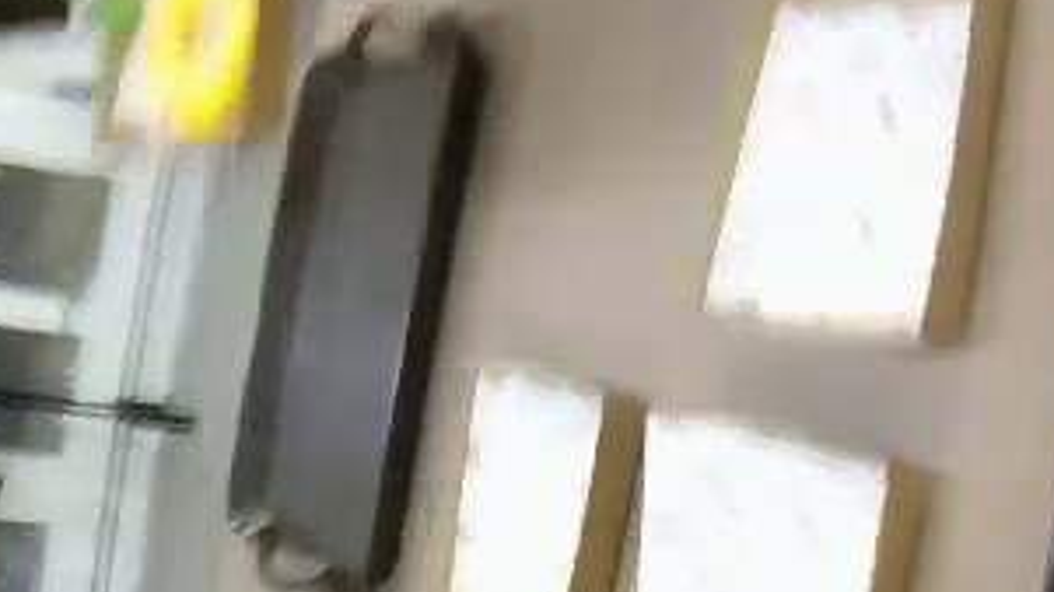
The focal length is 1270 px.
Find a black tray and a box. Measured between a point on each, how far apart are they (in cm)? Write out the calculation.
Black tray: pixel (386, 106), depth ~ 89.3 cm
Box: pixel (863, 124), depth ~ 48.3 cm
Gap in the image plane ~ 26.8 cm
Depth gap = 89.3 - 48.3 = 41.0 cm
Straight-line distance = sqrt(gap in the image plane**2 + depth gap**2) = sqrt(26.8**2 + 41.0**2) = 49.0 cm
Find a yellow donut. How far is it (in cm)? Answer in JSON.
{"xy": [201, 29], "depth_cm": 54.7}
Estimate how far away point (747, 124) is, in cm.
53.4
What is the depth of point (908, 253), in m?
0.457
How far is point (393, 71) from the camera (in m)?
0.893
